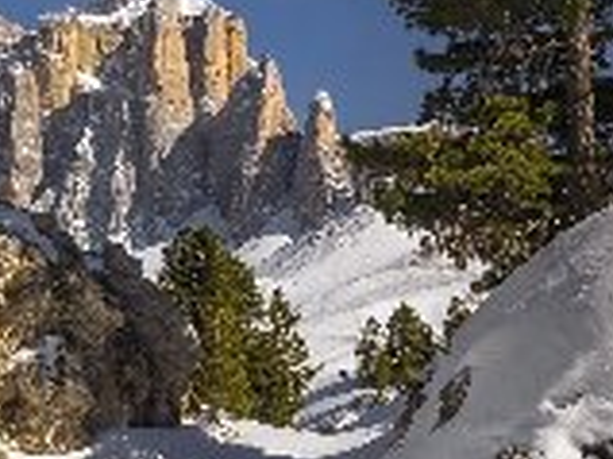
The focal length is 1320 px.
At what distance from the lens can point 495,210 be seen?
21.5 meters

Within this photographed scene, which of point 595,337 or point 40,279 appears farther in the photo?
point 40,279

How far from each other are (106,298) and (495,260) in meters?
7.23

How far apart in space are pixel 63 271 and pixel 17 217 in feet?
4.66

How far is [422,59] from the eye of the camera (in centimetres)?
2301

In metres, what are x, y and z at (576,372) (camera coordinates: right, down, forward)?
(2.75, 1.48, 14.51)

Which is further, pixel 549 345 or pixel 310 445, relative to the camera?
pixel 310 445

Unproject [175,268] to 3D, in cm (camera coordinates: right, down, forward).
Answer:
(-554, 163, 5525)

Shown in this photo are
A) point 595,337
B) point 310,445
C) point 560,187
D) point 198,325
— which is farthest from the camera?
point 198,325

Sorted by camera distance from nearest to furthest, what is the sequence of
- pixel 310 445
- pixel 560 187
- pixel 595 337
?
1. pixel 595 337
2. pixel 560 187
3. pixel 310 445

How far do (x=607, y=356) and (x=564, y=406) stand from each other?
739 millimetres

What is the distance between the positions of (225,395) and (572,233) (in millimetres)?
35213

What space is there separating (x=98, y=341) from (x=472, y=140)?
7.68m

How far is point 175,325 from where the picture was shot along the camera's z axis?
26.7 m

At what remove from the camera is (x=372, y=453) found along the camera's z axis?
21171 mm

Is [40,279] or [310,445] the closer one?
[40,279]

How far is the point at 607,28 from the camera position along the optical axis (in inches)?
927

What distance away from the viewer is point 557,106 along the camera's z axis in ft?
71.2

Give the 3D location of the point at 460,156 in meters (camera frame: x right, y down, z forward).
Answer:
(2.31, -1.14, 20.98)

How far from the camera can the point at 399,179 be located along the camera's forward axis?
70.8 ft

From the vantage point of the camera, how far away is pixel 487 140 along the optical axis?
20.9 meters

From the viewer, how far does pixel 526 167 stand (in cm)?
2069

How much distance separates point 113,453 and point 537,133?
8.76 metres
